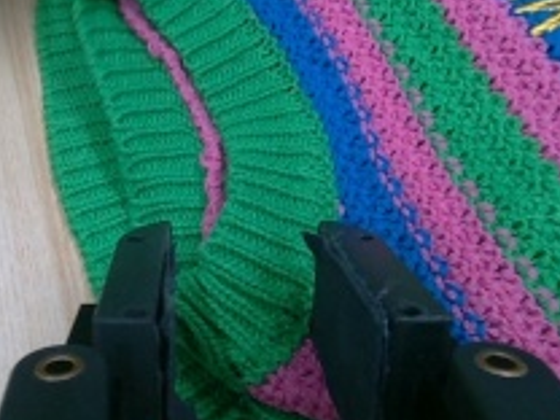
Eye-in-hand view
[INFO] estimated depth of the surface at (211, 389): 9.5 cm
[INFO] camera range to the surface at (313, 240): 9.6 cm
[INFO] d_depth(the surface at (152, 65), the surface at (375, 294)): 7.0 cm
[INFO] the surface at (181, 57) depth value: 14.5 cm
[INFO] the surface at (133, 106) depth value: 13.5 cm
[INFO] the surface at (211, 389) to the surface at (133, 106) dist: 7.1 cm
